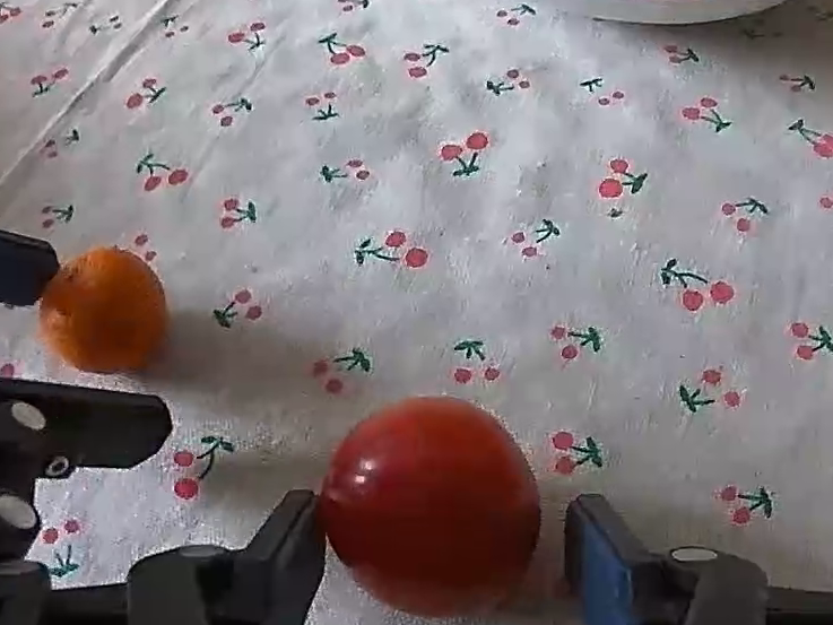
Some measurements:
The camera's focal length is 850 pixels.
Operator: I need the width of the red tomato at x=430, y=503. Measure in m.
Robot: Just about 0.034m.
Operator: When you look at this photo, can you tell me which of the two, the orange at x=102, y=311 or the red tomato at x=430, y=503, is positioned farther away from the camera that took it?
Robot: The orange sits farther back.
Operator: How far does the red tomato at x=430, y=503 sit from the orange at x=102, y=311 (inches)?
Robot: About 4.1in, straight-line.
